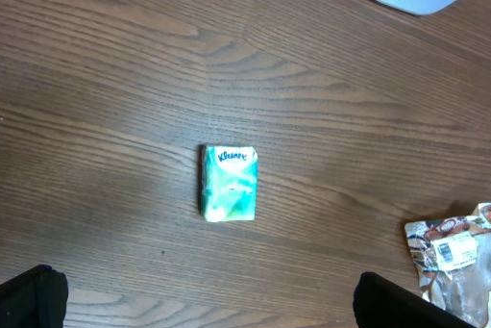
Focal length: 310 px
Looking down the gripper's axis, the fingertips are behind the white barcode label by 230 millimeters.
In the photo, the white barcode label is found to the right of the gripper.
